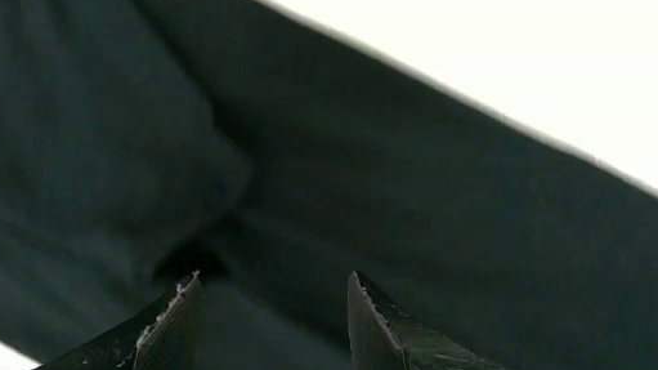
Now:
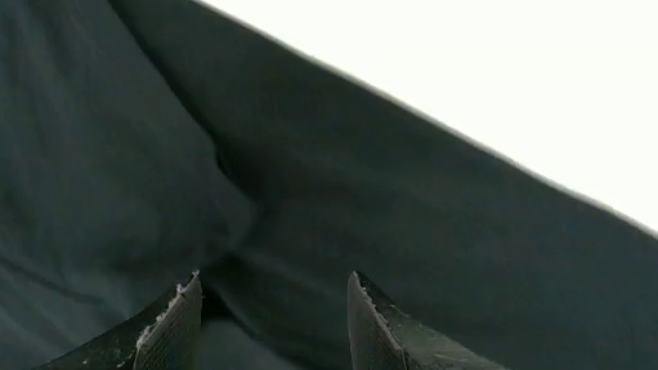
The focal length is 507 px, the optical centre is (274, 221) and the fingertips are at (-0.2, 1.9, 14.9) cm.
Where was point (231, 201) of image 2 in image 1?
[229, 162]
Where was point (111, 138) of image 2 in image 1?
[112, 105]
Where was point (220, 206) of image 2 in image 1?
[217, 169]
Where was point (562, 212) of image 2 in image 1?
[557, 168]
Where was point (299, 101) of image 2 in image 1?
[296, 63]
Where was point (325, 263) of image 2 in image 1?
[320, 221]
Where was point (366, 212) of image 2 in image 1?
[360, 169]
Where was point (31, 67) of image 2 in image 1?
[33, 35]
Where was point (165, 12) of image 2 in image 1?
out of view
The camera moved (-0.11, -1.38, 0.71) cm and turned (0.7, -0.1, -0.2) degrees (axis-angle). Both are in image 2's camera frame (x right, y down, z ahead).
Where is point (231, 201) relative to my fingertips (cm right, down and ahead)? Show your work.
Same point in image 1: (229, 162)
Lens distortion: small
With the camera's turn undone = (229, 162) rotated by (-0.7, 0.1, 0.2) degrees = (230, 168)
Parallax in y = 168 − 201 = -33 px
Pixels from centre = 168 − 221 = -53 px
Depth = (focal length × move down − pixels from centre × move ahead) / parallax = (507 × (-1.38) − (-53) × 0.71) / (-33) = (-699.66 − (-37.63)) / (-33) = -662.03 / (-33) = 20.1 cm
Right of the camera = (x − centre x) × depth / focal length = (231 − 274) × 20.1 / 507 = -1.7 cm
Down from the camera = (y − centre y) × depth / focal length = (201 − 221) × 20.1 / 507 = -0.8 cm
Offset = (right, down, depth) − fingertips = (-1.7, -0.8, 20.1) − (-0.2, 1.9, 14.9) = (-1.5, -2.7, 5.2) cm
Between the fingers? no
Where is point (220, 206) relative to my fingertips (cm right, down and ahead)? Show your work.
Same point in image 1: (217, 169)
Lens distortion: small
With the camera's turn undone = (217, 169) rotated by (-0.7, 0.1, 0.2) degrees = (218, 175)
Parallax in y = 175 − 206 = -31 px
Pixels from centre = 175 − 221 = -46 px
Depth = (focal length × move down − pixels from centre × move ahead) / parallax = (507 × (-1.38) − (-46) × 0.71) / (-31) = (-699.66 − (-32.66)) / (-31) = -667 / (-31) = 21.5 cm
Right of the camera = (x − centre x) × depth / focal length = (220 − 274) × 21.5 / 507 = -2.3 cm
Down from the camera = (y − centre y) × depth / focal length = (206 − 221) × 21.5 / 507 = -0.6 cm
Offset = (right, down, depth) − fingertips = (-2.3, -0.6, 21.5) − (-0.2, 1.9, 14.9) = (-2.1, -2.5, 6.6) cm
Between the fingers? no
